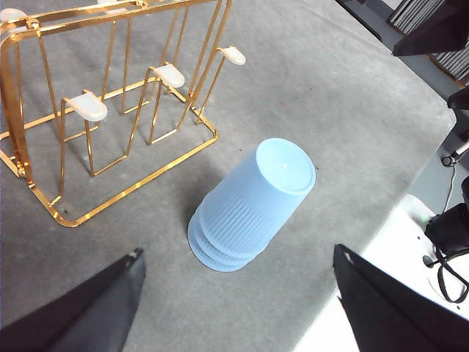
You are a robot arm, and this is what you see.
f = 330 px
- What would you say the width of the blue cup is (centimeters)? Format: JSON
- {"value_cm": 7.0}
